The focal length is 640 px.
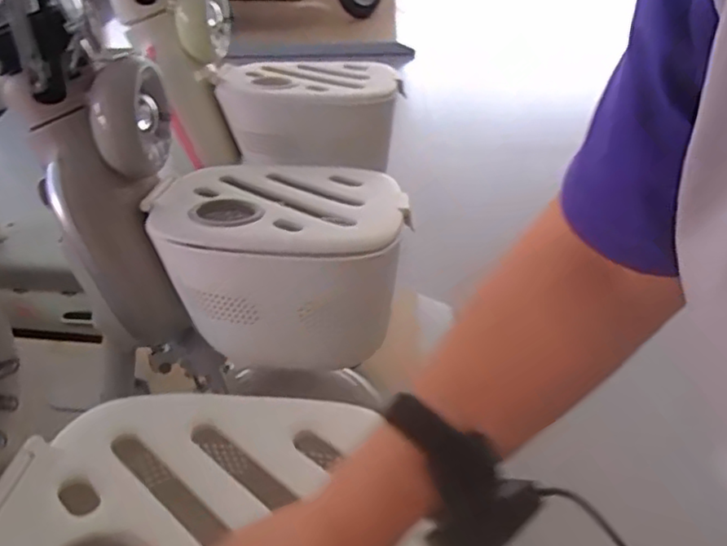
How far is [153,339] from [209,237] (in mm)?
232

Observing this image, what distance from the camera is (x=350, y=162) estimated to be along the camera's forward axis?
0.985 metres

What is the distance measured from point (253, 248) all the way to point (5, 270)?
848mm

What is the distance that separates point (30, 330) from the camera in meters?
1.316

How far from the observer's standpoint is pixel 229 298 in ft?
2.377

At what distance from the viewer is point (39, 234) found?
135.9 cm

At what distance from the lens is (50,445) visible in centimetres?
51.4

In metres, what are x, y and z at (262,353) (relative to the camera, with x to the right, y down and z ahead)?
(-0.123, 0.097, 0.759)

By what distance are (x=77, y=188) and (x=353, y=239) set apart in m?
0.345

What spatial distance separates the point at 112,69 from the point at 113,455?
443 mm

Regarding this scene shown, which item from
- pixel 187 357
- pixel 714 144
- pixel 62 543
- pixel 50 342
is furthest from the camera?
pixel 50 342

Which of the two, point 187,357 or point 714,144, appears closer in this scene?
point 714,144

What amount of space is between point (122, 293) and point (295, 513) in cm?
54.3

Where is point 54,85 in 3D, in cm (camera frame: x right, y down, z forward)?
(-37.3, -22.7, 72.4)

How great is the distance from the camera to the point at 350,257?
0.703 meters

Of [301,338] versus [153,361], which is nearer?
[301,338]

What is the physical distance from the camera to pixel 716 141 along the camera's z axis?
0.801 ft

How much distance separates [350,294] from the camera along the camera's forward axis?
0.731 m

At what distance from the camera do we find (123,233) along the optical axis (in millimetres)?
803

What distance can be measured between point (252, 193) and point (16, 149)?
2.354 feet

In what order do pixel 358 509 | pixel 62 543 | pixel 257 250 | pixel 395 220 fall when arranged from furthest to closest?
pixel 395 220 → pixel 257 250 → pixel 62 543 → pixel 358 509

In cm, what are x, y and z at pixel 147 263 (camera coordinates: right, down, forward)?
(-29.3, -1.3, 83.5)

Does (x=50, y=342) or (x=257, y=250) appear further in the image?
(x=50, y=342)
